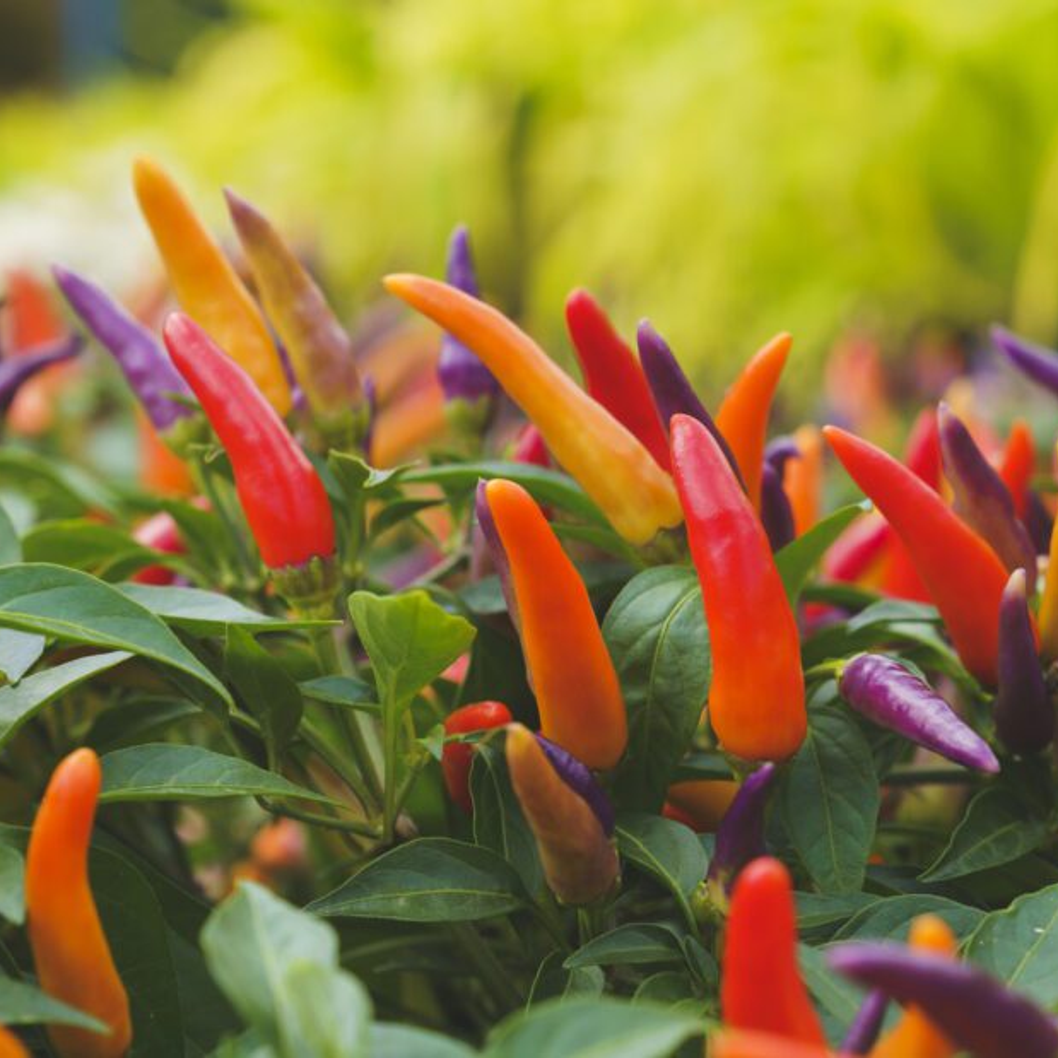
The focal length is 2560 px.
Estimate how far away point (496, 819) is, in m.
0.370
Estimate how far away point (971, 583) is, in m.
0.385
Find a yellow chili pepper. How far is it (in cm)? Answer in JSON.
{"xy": [209, 282], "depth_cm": 42.1}
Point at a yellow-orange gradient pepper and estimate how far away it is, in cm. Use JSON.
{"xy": [556, 411], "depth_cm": 39.4}
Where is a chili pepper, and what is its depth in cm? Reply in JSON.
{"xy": [740, 604], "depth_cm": 36.0}
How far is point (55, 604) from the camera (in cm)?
35.0
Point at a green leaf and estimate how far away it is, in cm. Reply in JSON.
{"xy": [657, 677], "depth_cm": 37.4}
